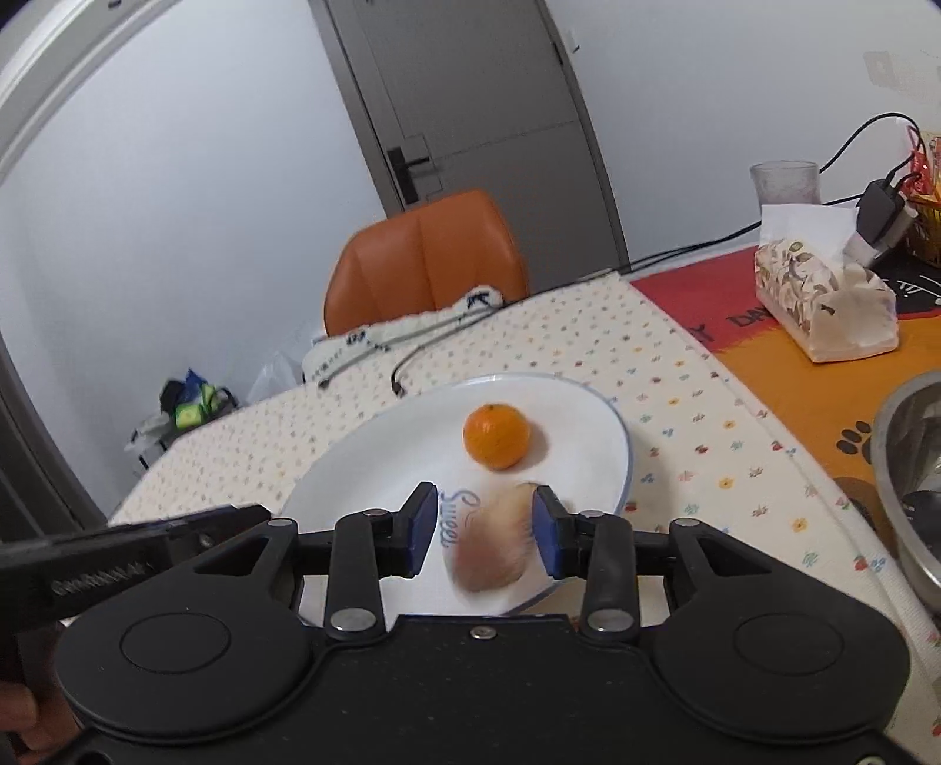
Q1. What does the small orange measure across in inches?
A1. 1.6

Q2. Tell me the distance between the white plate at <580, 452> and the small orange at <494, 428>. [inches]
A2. 2.0

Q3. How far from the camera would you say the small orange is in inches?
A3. 10.2

